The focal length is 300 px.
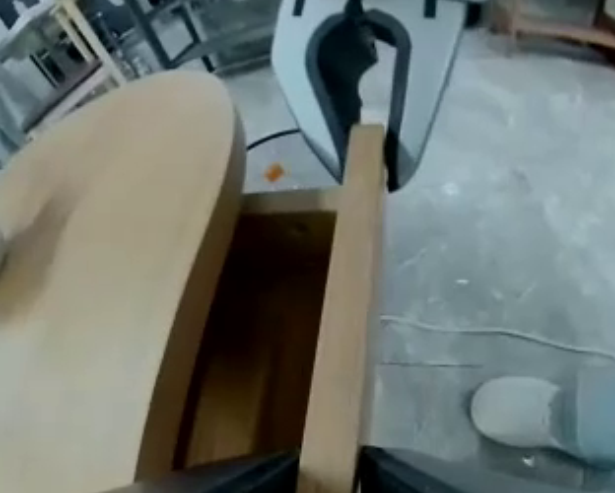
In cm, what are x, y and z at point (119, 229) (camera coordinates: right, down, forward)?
(-8.1, -1.0, 11.9)

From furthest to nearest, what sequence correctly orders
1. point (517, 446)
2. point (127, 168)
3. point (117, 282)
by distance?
point (517, 446), point (127, 168), point (117, 282)

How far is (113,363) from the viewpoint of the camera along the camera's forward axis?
8.1 centimetres

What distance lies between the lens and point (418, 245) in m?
0.597

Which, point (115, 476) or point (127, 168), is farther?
point (127, 168)

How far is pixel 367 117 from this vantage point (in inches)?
36.33

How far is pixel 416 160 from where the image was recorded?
148 mm

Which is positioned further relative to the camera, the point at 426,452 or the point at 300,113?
the point at 426,452

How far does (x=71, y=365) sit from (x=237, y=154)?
0.358 feet

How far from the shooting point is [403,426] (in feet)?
1.327

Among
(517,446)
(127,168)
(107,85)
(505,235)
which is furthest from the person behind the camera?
(107,85)

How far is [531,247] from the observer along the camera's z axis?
1.721 feet

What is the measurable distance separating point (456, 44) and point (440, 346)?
0.465m

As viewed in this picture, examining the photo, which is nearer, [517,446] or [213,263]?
[213,263]

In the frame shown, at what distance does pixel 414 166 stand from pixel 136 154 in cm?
14.8

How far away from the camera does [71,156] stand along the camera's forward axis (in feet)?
0.640

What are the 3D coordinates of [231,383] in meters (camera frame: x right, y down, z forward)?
(-0.041, 0.071, 0.144)

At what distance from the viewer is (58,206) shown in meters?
0.155

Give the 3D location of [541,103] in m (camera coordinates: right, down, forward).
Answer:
(0.739, -0.503, 0.794)

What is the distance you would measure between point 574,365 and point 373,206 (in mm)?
543

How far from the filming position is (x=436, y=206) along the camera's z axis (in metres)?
0.645

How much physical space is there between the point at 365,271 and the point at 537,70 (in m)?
1.387

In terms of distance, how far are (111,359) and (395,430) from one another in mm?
462
